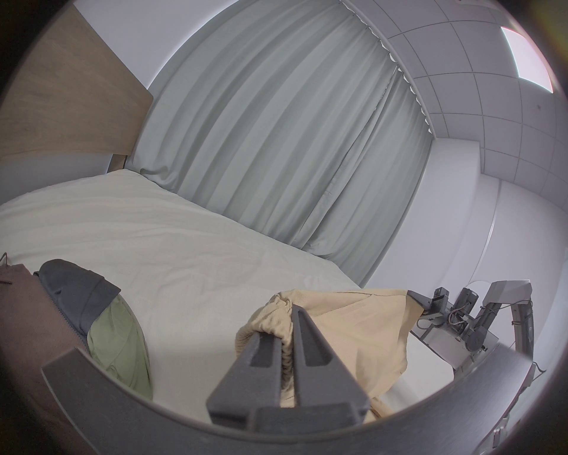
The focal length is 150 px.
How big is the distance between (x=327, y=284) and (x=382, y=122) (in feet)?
5.241

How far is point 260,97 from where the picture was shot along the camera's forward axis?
0.831 metres

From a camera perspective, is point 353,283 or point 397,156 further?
point 397,156

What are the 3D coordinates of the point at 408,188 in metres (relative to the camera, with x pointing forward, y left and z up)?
(1.650, -1.644, 0.515)

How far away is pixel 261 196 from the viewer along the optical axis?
3.615 ft

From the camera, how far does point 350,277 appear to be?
179.2 cm

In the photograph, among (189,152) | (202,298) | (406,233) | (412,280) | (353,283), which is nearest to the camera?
(202,298)

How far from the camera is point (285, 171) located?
3.631ft

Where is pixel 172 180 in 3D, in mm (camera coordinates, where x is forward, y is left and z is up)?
(832, 725, 304)

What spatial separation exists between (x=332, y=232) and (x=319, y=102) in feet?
3.713

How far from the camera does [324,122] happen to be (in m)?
1.021

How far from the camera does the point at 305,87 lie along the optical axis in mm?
893

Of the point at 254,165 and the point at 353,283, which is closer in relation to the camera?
the point at 254,165

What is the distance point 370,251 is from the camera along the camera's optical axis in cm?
175.1

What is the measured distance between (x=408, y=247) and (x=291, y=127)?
1.974 meters

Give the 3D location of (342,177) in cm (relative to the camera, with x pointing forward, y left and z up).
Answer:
(122.9, -50.1, 42.9)

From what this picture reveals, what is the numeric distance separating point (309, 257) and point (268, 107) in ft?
3.807

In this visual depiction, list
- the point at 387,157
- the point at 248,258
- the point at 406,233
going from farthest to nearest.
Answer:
the point at 406,233 → the point at 387,157 → the point at 248,258

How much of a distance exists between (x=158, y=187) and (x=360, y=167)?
160.7 cm

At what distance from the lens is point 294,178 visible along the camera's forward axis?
1114mm

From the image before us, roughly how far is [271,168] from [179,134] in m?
0.640

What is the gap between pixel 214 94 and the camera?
28.02 inches

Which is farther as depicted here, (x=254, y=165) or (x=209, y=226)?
(x=254, y=165)
